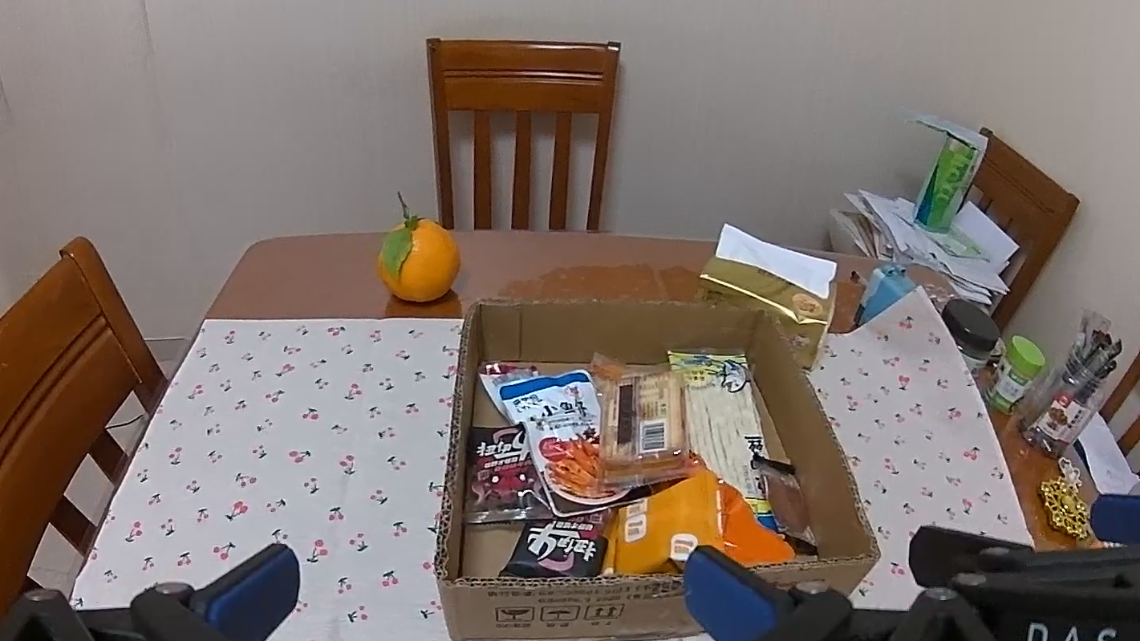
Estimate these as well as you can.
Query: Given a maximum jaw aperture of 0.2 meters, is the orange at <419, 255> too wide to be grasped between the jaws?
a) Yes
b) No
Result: b) No
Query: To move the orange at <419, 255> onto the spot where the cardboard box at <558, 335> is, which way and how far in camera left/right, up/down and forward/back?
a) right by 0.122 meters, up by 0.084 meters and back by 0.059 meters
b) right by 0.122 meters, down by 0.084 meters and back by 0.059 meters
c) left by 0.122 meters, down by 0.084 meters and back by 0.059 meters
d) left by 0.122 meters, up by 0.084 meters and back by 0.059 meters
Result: b) right by 0.122 meters, down by 0.084 meters and back by 0.059 meters
